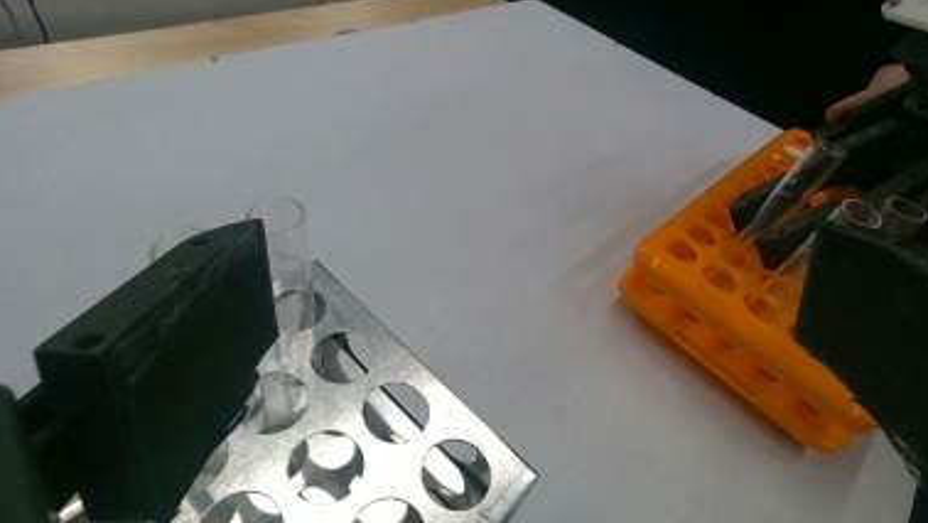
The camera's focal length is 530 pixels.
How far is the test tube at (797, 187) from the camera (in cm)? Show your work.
Physical size ≈ 5.3 cm
Edge pixels: (762, 232), (833, 144)
Apparent size = sqrt((833 - 762)^2 + (232 - 144)^2) = 113 px
Depth = focal length * physical size / apparent size = 530 * 5.3 / 113 = 24.9 cm
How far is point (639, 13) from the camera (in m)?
1.22
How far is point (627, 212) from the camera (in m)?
0.36
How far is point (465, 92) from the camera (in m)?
0.44
